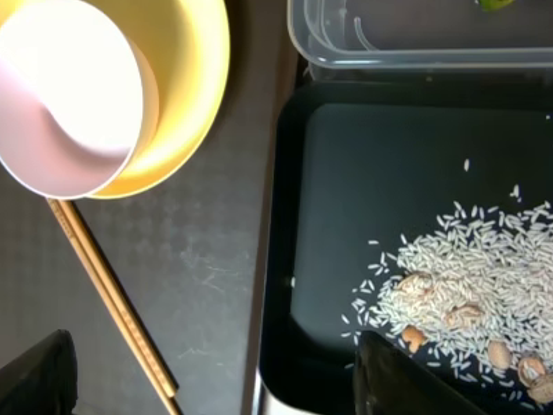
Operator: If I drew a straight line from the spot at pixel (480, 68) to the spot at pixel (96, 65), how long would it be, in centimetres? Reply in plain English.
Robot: Just about 23.9 cm.
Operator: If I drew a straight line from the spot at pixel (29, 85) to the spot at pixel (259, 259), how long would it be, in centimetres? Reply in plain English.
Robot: Just about 19.9 cm.
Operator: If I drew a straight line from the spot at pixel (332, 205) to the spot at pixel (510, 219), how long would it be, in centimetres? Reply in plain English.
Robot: Just about 9.4 cm.
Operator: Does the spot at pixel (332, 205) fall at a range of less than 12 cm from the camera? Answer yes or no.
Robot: no
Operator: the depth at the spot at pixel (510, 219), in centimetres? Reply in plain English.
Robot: About 26.1 cm.
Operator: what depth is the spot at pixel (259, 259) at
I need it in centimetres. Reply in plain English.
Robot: Somewhere near 29.4 cm.
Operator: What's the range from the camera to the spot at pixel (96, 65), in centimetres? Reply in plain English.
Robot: Looks like 29.5 cm.
